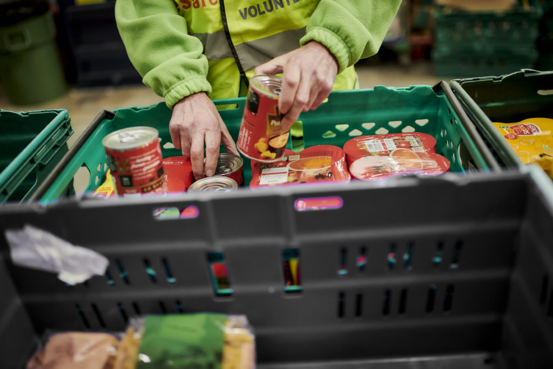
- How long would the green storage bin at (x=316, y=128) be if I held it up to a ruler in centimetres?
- 60.3 cm, roughly.
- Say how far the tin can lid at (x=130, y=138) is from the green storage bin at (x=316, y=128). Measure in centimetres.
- 30.6 cm or so.
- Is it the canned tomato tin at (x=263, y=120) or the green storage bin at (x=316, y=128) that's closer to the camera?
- the canned tomato tin
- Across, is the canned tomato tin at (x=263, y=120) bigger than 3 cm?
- yes
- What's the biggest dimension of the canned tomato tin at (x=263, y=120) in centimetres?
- Around 11.0 cm, longest side.
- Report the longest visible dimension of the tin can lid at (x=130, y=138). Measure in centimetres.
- Somewhere around 6.6 cm.
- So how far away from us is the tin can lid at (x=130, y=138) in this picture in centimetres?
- About 66.7 cm from the camera.
